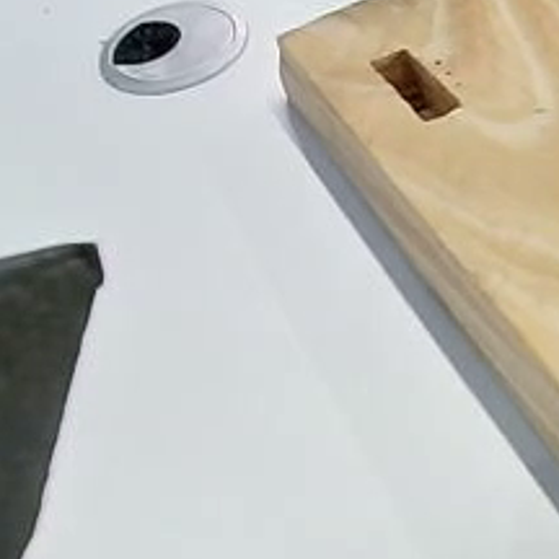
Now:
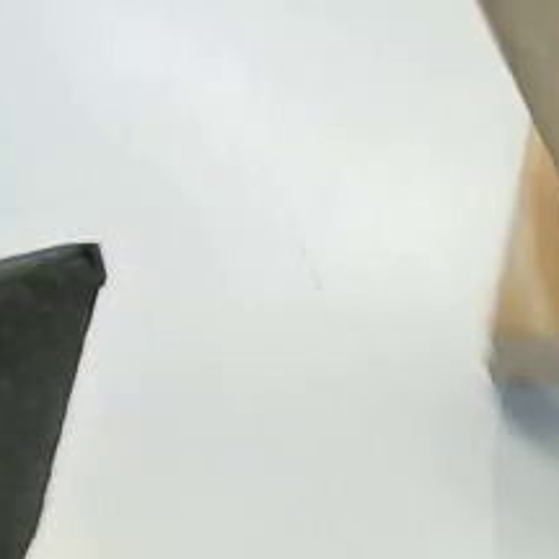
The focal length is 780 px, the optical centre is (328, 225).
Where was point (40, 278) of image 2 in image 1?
on the gripper
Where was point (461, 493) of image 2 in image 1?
out of view
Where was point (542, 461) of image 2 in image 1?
out of view
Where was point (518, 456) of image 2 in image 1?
out of view
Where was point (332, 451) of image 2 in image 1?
out of view
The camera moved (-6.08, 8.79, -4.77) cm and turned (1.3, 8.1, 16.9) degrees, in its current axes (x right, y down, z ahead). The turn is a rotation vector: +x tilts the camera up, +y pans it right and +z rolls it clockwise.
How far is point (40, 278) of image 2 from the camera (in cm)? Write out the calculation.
In image 1: it moves with the camera, so can't triangulate
Depth by eye ≈ 8.5 cm
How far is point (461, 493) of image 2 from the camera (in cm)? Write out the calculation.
In image 1: out of view, so can't triangulate
Depth by eye ≈ 18.3 cm
